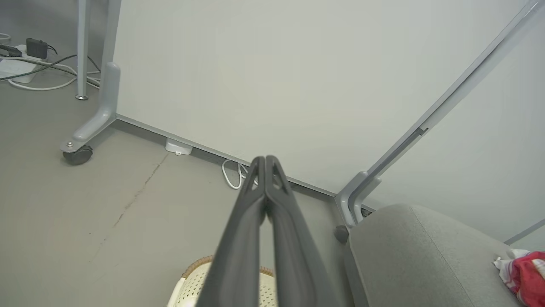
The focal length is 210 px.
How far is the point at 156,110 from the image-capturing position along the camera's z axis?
685 millimetres

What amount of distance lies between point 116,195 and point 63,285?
0.232m

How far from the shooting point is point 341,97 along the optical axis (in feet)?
2.229

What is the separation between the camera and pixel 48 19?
3.598 ft

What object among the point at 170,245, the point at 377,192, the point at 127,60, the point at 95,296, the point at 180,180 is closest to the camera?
the point at 95,296

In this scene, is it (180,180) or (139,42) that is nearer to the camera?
(139,42)

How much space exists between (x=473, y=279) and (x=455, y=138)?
0.561 metres

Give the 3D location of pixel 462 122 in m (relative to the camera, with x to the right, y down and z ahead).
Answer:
(0.691, -0.089, 0.741)

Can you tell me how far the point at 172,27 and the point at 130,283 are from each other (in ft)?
2.056

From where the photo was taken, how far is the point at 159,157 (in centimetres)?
73.4

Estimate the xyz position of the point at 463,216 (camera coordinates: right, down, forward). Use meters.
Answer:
(1.010, 0.370, 1.068)

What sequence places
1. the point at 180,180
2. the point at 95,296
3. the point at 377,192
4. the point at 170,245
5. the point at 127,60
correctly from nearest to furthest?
the point at 95,296 < the point at 170,245 < the point at 127,60 < the point at 180,180 < the point at 377,192

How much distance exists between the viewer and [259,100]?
0.675m

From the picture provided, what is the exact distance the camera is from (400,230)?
55.1 cm

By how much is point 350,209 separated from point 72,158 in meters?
1.025

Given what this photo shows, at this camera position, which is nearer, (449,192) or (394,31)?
(394,31)

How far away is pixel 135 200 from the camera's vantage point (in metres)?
0.578

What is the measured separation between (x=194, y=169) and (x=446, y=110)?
924mm

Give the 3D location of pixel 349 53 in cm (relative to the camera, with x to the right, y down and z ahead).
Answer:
(22.2, -27.1, 60.3)

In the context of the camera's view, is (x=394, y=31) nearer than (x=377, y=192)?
Yes

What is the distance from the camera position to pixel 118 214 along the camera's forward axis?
0.528 m

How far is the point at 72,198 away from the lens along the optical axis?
1.650 ft

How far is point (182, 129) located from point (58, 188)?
36.0 centimetres
